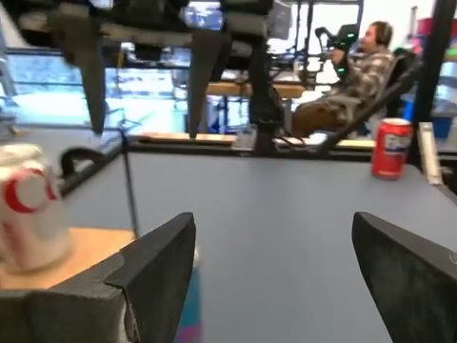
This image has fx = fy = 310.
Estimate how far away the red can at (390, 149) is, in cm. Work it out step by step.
Physical size ≈ 12.9 cm
Endpoints: (384, 177), (398, 119)
Size in the image = √((398 - 384)² + (177 - 119)²) = 60 px
Depth = focal length × physical size / size in the image = 310 × 12.9 / 60 = 66.7 cm
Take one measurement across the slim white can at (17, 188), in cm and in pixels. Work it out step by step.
Physical size ≈ 13.0 cm
Endpoints: (6, 145), (39, 268)
Size in the image = √((39 - 6)² + (268 - 145)²) = 127 px
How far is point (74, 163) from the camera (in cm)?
68.5
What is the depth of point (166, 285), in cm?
7.9
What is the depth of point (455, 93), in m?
4.554
